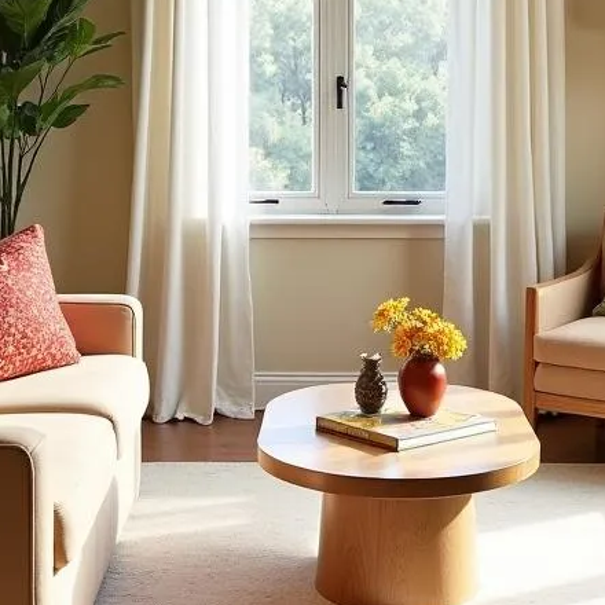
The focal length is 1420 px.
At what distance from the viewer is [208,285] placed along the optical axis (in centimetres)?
540

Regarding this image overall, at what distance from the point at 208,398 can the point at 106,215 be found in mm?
817

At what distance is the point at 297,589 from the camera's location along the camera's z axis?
12.0ft

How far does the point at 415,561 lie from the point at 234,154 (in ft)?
7.64

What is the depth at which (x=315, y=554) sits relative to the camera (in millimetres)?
3942

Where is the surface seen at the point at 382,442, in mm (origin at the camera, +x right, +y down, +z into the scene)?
(194, 333, 3462)

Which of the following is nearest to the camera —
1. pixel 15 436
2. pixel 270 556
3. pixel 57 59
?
pixel 15 436

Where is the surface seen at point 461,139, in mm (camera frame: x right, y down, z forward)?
(608, -622, 5392)

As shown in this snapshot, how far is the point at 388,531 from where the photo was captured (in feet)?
11.4

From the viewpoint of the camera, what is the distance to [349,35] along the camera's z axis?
18.3ft

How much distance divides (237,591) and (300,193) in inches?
91.8

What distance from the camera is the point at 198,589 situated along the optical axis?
3.68m

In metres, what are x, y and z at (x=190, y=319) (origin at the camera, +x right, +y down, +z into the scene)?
(-0.43, 0.06, 5.47)

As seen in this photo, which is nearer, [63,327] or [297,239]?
[63,327]

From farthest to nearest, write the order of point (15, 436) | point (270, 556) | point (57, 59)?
point (57, 59) > point (270, 556) > point (15, 436)

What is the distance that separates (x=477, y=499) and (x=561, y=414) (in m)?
1.25

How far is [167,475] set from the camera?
4718mm

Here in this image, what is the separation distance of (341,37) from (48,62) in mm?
1252

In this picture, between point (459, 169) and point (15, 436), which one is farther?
point (459, 169)

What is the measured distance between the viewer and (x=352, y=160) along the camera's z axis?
5660 mm

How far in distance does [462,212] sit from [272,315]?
33.7 inches

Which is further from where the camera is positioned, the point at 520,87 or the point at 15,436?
the point at 520,87

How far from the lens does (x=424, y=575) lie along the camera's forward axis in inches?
137
